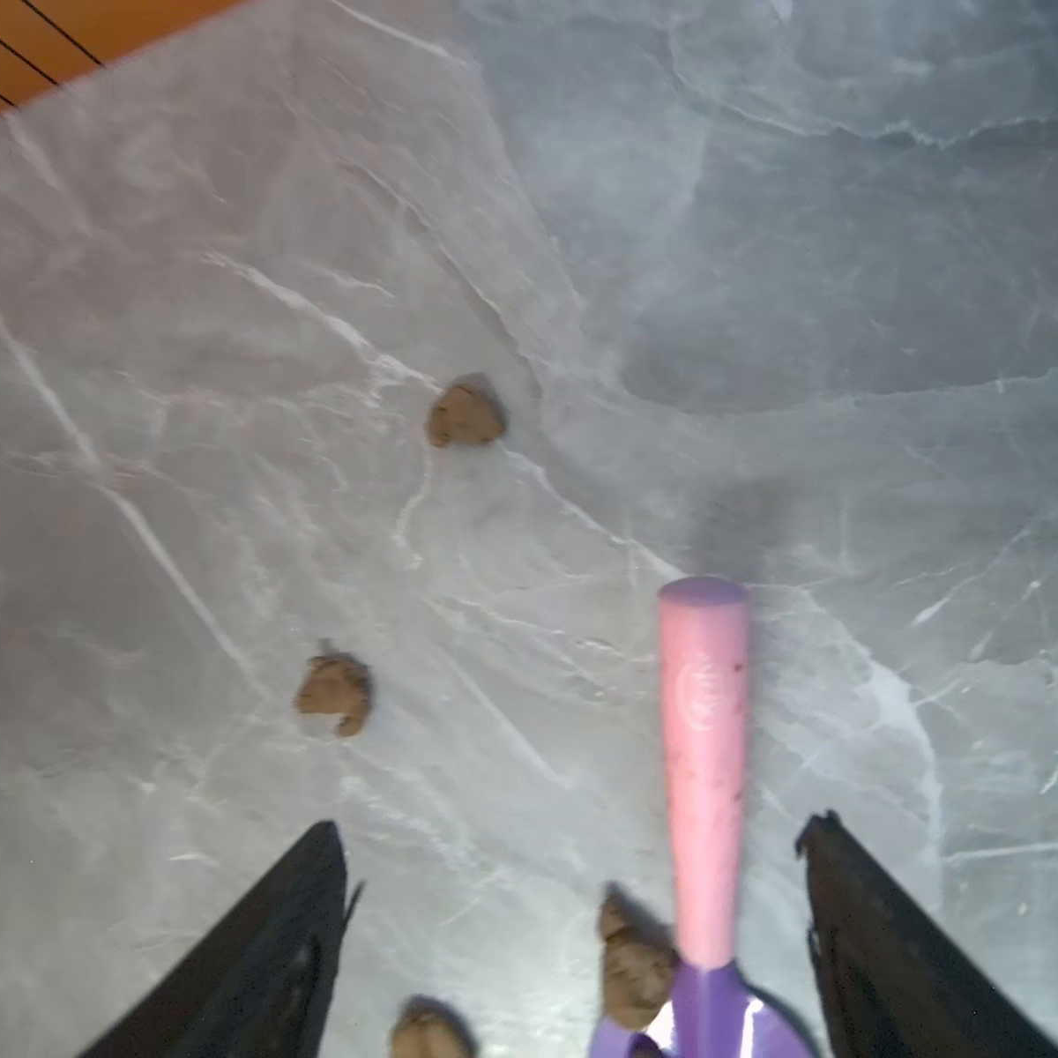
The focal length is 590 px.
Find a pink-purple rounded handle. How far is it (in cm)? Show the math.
Location: (702, 604)
Edge pixels: (704, 577), (704, 968)
Span in the image = 968 - 577 = 391 px
Actual span ≈ 10.8 cm
Distance from the camera = focal length · actual span / span in the image = 590 · 10.8 / 391 = 16.3 cm
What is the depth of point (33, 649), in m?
0.285
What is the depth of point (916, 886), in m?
0.170
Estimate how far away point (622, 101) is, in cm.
23.0
